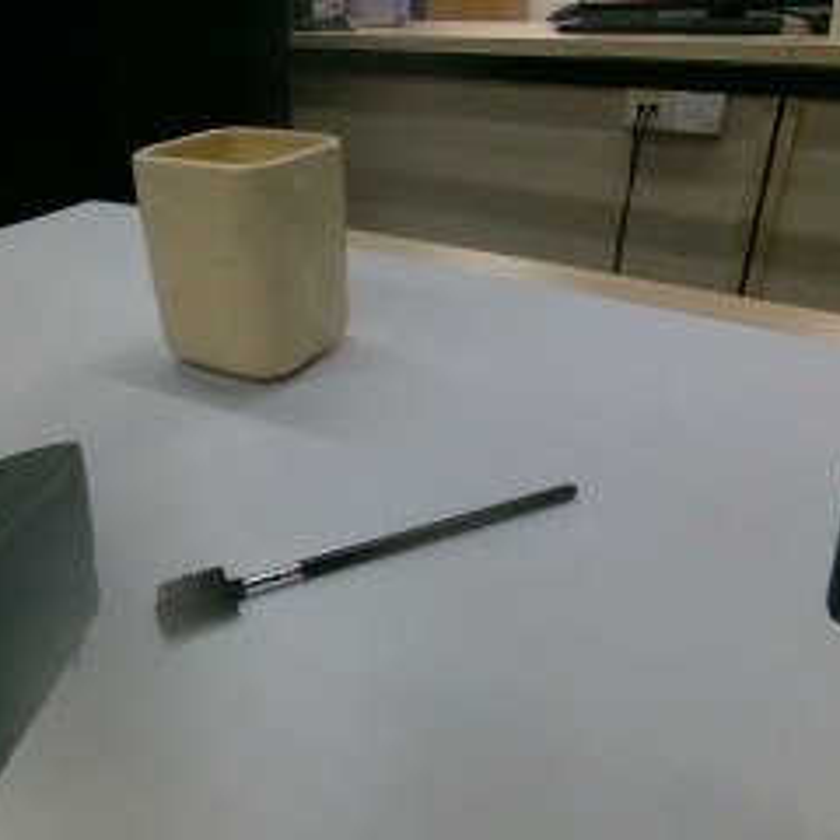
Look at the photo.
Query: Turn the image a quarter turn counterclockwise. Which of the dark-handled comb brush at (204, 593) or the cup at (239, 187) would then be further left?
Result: the cup
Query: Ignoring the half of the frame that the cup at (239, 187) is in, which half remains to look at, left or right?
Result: right
